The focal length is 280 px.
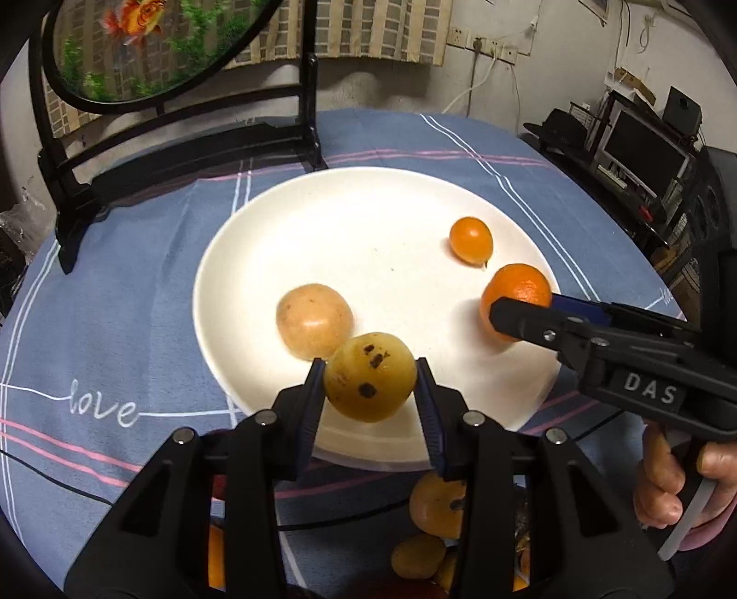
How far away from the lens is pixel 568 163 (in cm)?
85.9

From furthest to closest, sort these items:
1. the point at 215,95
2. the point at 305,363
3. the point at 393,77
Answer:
1. the point at 393,77
2. the point at 215,95
3. the point at 305,363

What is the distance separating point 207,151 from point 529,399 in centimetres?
37.5

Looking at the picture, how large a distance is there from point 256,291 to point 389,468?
0.468 feet

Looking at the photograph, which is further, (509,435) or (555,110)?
(555,110)

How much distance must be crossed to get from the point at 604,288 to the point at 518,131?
1.161m

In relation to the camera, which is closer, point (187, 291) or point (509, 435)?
point (509, 435)

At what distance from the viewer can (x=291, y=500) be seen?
113 millimetres

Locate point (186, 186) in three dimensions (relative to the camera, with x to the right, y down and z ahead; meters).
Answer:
(-0.222, -0.130, 0.278)

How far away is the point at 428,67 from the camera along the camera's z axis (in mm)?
750

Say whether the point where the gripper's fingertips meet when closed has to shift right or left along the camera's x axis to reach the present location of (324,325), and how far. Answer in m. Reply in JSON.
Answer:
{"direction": "left", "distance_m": 0.023}

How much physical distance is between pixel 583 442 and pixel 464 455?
0.497ft

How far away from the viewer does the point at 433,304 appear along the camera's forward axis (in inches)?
7.75

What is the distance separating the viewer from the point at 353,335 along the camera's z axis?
0.175 metres

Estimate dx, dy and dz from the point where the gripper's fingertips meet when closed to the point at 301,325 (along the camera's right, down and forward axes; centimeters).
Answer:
(-3.5, -1.8, 1.4)

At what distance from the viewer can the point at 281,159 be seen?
33.1 cm

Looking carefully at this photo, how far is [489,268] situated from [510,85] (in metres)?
1.148

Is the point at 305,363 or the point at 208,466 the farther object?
the point at 305,363

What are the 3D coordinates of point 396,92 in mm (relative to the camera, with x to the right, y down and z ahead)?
(99, -700, 814)

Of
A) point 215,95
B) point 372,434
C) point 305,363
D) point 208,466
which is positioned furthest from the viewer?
point 215,95

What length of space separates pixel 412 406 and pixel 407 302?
0.246ft

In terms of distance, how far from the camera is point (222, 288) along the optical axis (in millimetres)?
169

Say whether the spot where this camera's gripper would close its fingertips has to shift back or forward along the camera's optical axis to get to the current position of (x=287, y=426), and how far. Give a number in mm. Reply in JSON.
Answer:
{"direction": "back", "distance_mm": 54}

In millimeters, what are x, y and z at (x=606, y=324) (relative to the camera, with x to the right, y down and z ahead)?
(139, 19, 121)

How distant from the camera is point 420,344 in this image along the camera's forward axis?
0.175m

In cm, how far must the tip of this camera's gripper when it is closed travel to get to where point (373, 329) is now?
5.0

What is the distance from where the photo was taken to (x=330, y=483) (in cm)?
12.2
